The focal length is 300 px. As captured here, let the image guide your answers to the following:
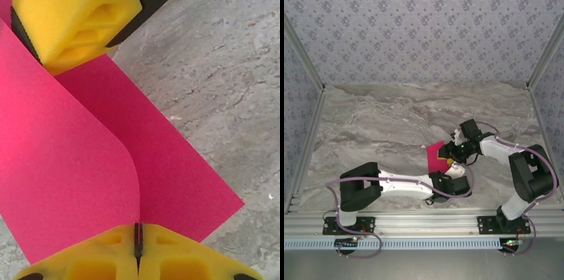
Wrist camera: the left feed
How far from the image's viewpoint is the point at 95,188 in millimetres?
139

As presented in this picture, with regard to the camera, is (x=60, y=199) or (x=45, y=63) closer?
(x=45, y=63)

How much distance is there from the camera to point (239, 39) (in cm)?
13.3

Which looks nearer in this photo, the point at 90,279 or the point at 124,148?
the point at 90,279

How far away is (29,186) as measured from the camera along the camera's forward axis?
0.493ft

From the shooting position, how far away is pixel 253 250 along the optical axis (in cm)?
12.3

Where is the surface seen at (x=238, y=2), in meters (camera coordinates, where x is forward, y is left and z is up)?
(0.135, -0.045, 0.062)

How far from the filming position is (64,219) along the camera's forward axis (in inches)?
5.69

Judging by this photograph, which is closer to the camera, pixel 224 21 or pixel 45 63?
pixel 45 63

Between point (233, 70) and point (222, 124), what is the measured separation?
2.4 cm

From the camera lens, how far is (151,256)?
0.230 feet

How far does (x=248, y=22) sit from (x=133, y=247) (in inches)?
4.32

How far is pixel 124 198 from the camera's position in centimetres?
13.7

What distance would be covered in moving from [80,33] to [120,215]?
82mm

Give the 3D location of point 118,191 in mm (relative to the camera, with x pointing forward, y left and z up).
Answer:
(137, 10, -23)

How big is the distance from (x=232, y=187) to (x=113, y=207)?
5.2 cm

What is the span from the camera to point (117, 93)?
5.78 inches

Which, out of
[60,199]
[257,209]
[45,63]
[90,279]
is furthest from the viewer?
[60,199]

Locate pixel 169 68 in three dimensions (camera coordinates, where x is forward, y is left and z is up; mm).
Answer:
(141, -13, 33)

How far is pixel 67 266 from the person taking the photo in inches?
2.62

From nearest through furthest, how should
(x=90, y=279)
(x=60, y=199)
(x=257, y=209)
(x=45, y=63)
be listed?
(x=90, y=279) → (x=45, y=63) → (x=257, y=209) → (x=60, y=199)

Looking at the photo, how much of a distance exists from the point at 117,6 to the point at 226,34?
0.242ft

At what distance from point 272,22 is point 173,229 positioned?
0.099m
